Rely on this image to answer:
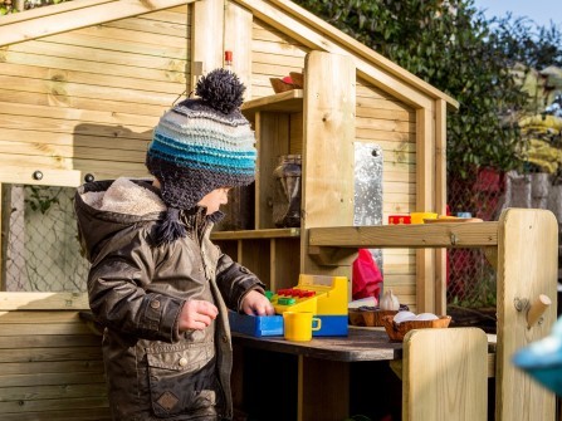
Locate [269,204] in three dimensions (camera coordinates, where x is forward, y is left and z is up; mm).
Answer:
(4625, 53, 30)

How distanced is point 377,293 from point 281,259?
74cm

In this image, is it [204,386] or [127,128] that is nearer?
[204,386]

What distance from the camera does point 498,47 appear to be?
38.5 feet

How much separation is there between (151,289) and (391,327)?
800mm

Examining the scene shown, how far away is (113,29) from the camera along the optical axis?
466cm

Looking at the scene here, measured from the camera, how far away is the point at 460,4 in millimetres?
8835

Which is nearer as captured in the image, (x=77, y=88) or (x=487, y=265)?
(x=77, y=88)

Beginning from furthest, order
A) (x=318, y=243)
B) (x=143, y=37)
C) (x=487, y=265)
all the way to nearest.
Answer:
(x=487, y=265) > (x=143, y=37) > (x=318, y=243)

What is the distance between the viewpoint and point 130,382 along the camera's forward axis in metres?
3.21

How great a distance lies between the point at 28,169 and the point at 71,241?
1772 millimetres

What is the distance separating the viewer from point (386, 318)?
129 inches

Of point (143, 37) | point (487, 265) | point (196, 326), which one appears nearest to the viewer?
point (196, 326)

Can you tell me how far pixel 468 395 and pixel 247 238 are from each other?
1.76 m

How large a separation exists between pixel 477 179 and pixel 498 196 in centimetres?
46

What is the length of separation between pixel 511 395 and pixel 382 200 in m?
2.20

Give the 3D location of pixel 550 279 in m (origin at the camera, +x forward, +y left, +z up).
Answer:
(3.12, -0.85, -0.22)

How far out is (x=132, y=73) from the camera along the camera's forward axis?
15.4 ft

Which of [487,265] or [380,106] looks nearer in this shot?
[380,106]

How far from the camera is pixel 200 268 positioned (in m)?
3.32

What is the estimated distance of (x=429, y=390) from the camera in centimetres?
294

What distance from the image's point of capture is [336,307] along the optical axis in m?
3.56

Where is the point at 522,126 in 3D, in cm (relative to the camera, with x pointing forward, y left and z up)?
(1074, -263, 92)
